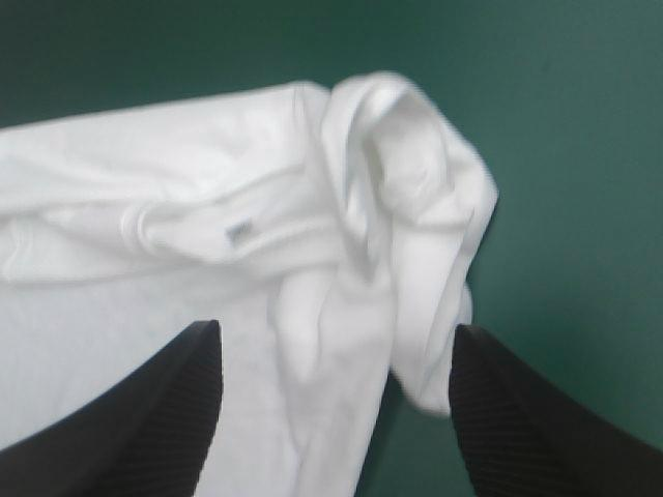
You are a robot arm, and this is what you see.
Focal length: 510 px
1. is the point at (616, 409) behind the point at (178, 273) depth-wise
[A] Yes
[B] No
[B] No
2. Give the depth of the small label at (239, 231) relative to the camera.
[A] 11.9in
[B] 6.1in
[A] 11.9in
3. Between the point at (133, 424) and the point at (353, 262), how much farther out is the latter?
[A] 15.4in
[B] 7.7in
[B] 7.7in
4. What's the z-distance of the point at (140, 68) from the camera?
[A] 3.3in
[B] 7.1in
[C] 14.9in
[C] 14.9in
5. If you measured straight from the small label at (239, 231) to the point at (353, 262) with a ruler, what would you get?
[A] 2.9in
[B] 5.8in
[A] 2.9in
